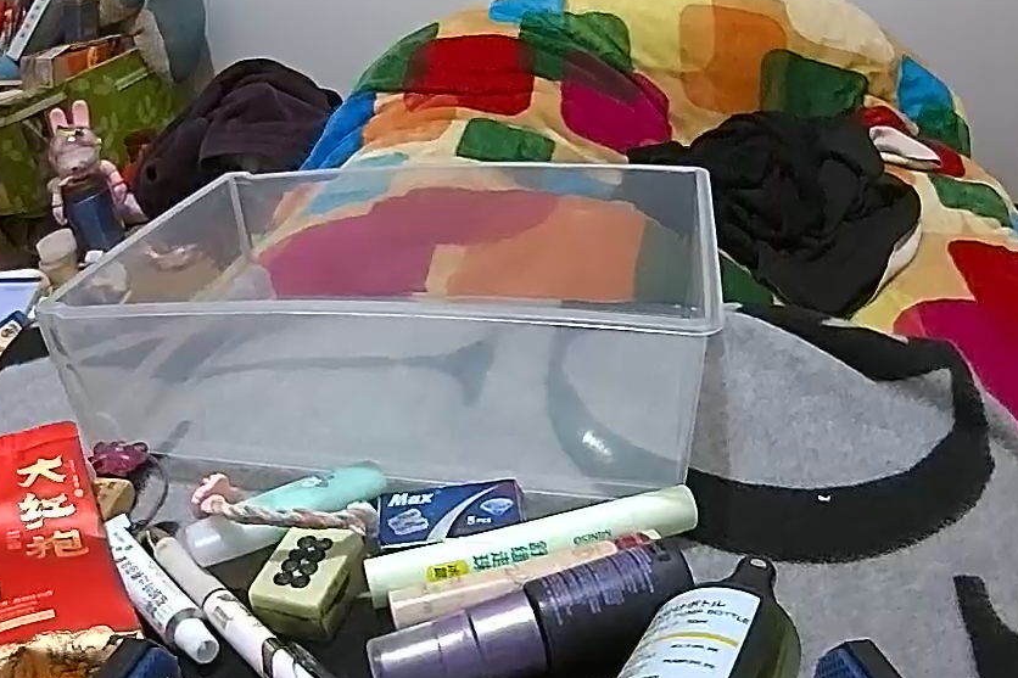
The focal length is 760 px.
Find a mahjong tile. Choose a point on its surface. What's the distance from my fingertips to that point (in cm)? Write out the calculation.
Where the fingertips would meet: at (497, 647), depth ≈ 12.9 cm
Mahjong tile: at (302, 573), depth ≈ 21.7 cm
Forward = object depth − fingertip depth = 21.7 − 12.9 = 8.8 cm
Right of the fingertips ≈ -5.7 cm
Down from the fingertips ≈ 0.3 cm
Distance = √(forward² + right² + down²) = √(8.8² + (-5.7)² + 0.3²) = 10.5 cm
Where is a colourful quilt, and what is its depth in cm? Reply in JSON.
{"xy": [750, 69], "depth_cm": 80.1}
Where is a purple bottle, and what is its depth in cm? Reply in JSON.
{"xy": [531, 625], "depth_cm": 18.9}
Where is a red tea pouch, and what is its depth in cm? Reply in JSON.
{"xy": [32, 569], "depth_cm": 20.1}
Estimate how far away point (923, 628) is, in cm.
20.0
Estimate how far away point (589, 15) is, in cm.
84.4
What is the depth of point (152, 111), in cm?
162.7
